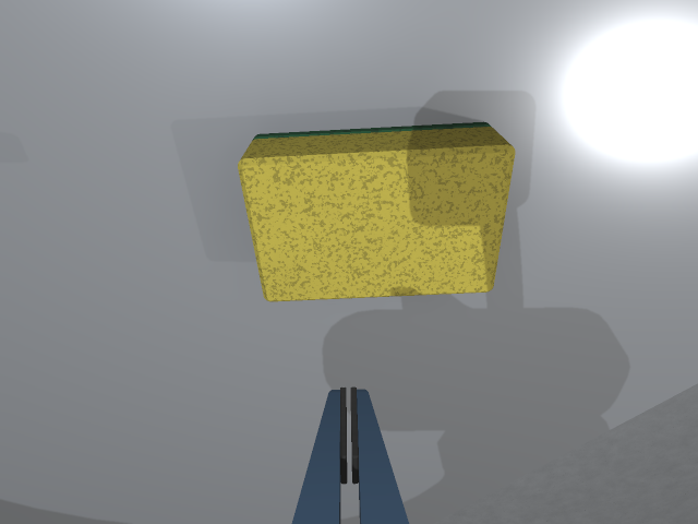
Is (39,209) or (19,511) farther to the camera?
(19,511)

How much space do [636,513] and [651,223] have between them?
2.592 metres

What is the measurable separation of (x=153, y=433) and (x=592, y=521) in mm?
2566

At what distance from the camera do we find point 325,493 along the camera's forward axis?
69 mm

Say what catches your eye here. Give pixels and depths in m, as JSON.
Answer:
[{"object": "sponge", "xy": [376, 210], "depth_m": 0.158}]

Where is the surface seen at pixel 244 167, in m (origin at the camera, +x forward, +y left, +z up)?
(0.149, 0.036, 0.033)

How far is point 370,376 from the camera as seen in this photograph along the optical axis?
0.830ft

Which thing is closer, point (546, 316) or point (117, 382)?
point (546, 316)

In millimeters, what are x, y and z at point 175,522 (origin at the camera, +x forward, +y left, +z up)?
(343, 140, -210)

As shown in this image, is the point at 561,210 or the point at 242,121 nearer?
the point at 242,121

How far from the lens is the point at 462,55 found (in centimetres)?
16.0

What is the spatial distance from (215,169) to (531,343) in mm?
190

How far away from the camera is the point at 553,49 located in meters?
0.159

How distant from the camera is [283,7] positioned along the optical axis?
0.152 meters

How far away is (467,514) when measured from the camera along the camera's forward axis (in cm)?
208.3

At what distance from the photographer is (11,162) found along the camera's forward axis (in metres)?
0.182

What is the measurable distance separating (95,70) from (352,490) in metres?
0.307

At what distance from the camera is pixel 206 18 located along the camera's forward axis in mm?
153
